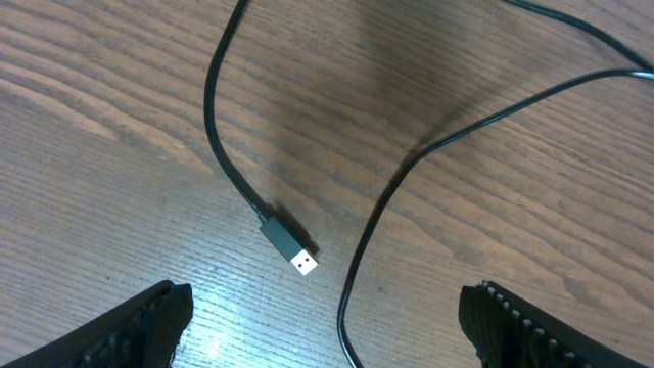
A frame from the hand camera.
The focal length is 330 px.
The TCP must translate sideways to align with the black USB plug, by 3cm left.
In the gripper's forward direction, the gap from the tips to the black USB plug measures 10cm.
